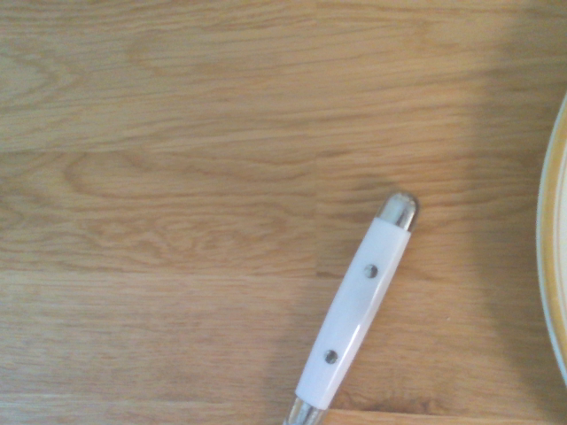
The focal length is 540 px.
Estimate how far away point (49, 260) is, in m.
0.22
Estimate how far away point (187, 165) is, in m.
0.22
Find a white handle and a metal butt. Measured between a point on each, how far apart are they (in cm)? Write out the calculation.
White handle: pixel (354, 310), depth ≈ 19.1 cm
Metal butt: pixel (400, 210), depth ≈ 19.3 cm
Difference in the image plane ≈ 3.9 cm
Depth difference = 19.3 - 19.1 = 0.2 cm
Total distance = √(difference in the image plane² + depth difference²) = √(3.9² + 0.2²) = 3.9 cm
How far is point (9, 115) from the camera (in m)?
0.23
